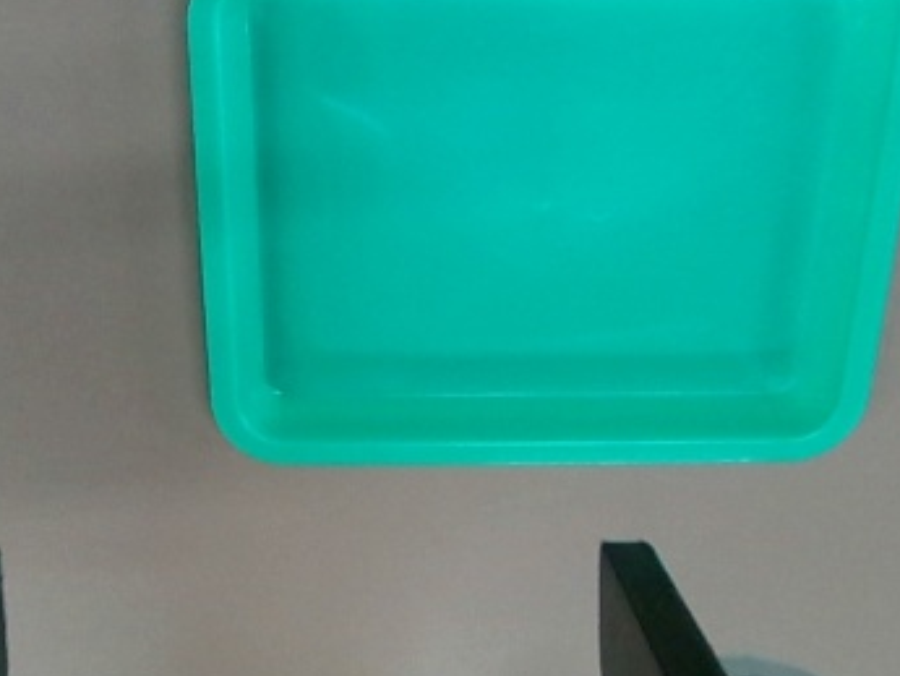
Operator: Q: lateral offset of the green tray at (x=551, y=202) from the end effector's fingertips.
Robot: 104 mm to the right, more or less.
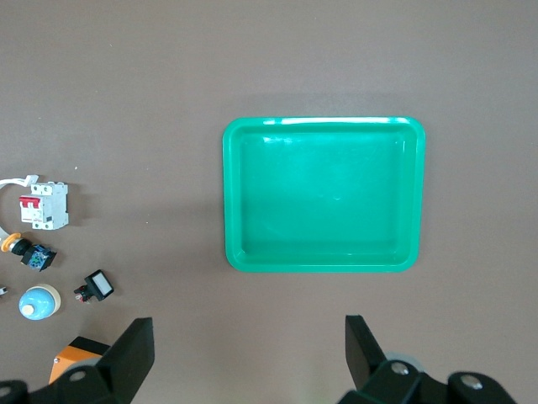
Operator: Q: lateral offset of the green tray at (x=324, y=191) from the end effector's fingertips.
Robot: 107 mm to the right, more or less.
